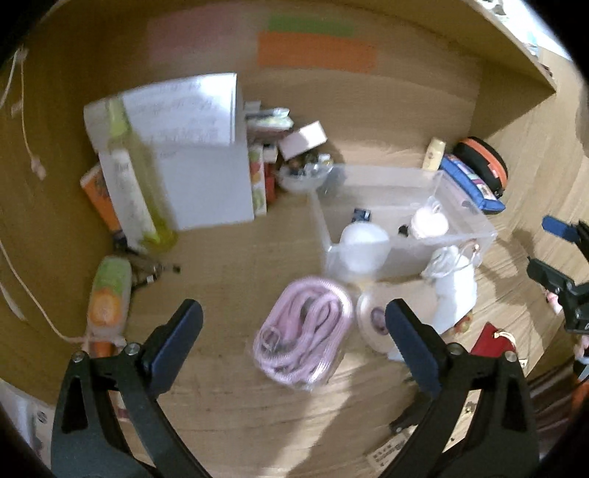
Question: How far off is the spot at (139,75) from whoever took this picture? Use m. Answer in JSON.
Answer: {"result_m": 0.223}

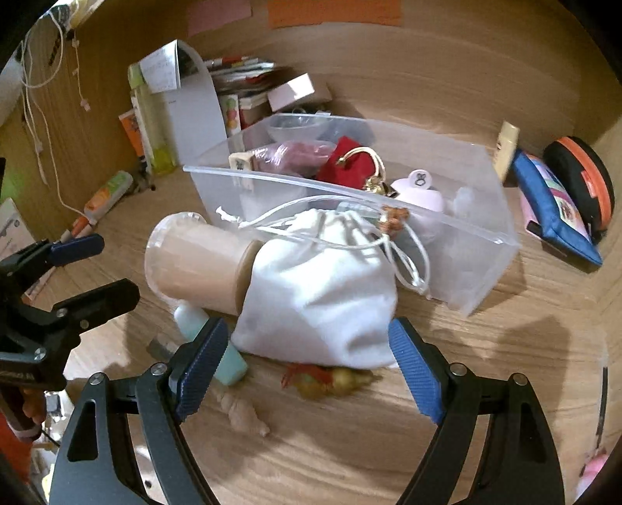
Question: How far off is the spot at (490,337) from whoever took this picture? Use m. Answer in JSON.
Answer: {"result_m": 0.133}

